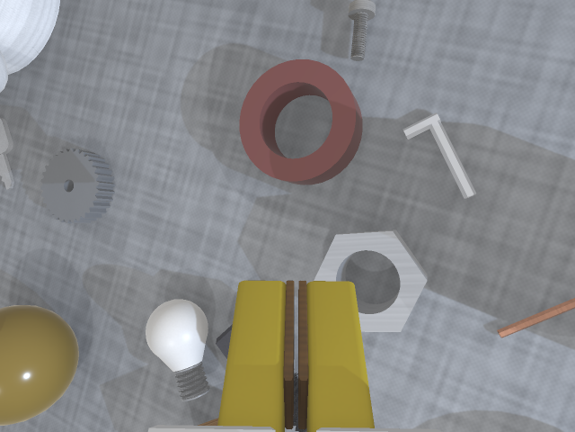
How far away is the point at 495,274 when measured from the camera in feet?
0.542

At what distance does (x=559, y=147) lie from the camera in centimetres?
15.9

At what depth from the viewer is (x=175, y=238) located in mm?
212

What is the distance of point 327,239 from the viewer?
0.614 feet

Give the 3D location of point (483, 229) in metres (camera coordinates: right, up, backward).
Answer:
(0.079, -0.006, -0.167)

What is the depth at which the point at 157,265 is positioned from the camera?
0.215 meters

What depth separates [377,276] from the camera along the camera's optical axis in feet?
0.590

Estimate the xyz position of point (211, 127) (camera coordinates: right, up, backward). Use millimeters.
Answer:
(-38, 44, -206)

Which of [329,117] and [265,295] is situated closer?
[265,295]

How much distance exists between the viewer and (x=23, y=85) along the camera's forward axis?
0.246 m

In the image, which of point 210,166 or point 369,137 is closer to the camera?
point 369,137

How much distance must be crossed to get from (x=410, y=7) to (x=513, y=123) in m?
0.066

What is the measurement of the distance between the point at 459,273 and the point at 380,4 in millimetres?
120

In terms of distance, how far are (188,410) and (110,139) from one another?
14.8 cm

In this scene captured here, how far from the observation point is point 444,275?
0.562 ft

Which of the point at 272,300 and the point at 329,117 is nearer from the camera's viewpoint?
the point at 272,300

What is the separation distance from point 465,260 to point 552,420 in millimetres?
68
